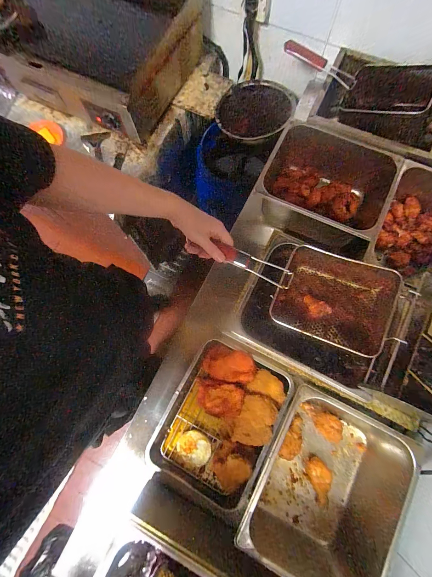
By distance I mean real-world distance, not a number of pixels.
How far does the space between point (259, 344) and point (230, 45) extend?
106.8cm

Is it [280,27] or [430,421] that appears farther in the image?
[280,27]

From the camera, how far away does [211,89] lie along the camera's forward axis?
0.953 meters

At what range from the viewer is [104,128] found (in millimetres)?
888

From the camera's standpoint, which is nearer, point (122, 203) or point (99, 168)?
point (99, 168)

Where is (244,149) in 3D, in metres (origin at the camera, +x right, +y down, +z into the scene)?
(0.100, -0.487, 0.927)

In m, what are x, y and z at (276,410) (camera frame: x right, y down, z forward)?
(0.140, 0.279, 0.586)

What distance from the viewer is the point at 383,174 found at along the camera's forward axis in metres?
0.723

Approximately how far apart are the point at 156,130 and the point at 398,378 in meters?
0.968

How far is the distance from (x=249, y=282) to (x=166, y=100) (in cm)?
71.2

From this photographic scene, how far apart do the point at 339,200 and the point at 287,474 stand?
0.757 m

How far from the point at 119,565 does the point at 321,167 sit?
1.096 meters

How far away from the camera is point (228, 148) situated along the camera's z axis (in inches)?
37.00

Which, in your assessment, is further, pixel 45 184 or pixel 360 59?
pixel 360 59

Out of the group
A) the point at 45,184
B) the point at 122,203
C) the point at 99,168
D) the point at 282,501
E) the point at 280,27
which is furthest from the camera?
the point at 280,27

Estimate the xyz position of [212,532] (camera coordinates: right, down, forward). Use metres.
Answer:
(-0.007, 0.510, 0.531)

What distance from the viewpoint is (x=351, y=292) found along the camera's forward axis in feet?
2.024

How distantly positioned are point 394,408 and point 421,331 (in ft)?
0.531

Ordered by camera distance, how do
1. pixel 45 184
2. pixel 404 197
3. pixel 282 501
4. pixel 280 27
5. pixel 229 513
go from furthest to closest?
pixel 280 27
pixel 404 197
pixel 282 501
pixel 229 513
pixel 45 184

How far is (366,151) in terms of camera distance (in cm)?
70.7

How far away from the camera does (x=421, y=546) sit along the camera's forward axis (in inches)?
17.33

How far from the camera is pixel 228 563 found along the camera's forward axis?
48.2 cm

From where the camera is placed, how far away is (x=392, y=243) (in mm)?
734
